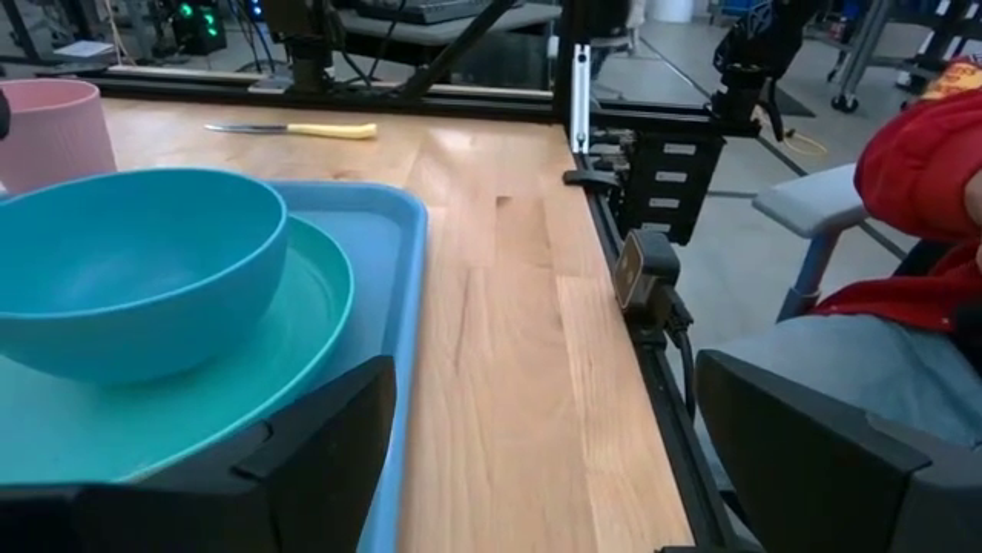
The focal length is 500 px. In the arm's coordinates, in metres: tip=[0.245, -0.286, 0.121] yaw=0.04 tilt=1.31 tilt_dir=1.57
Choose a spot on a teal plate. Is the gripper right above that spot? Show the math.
Teal plate: at (86, 432)
Going straight down, the gripper lands: below the picture
Offset right in the picture ~ -0.190 m
Offset up in the picture ~ 0.073 m
Picture right, in the arm's axes = (cos(yaw), sin(yaw)) = (cos(0.04), sin(0.04)) = (0.999, 0.040)
Picture up, in the arm's axes = (-sin(yaw), cos(yaw)) = (-0.040, 0.999)
Move = offset right * picture right + offset up * picture up = -0.190 * (0.999, 0.040) + 0.073 * (-0.040, 0.999) = (-0.193, 0.065) m
Goal = tip + move = (0.245, -0.286) + (-0.193, 0.065) = (0.052, -0.221) m
Distance to move = sqrt((-0.193)**2 + 0.065**2) = 0.204 m
Lined up (within 0.02 m)? 0.204 >= 0.02, so no
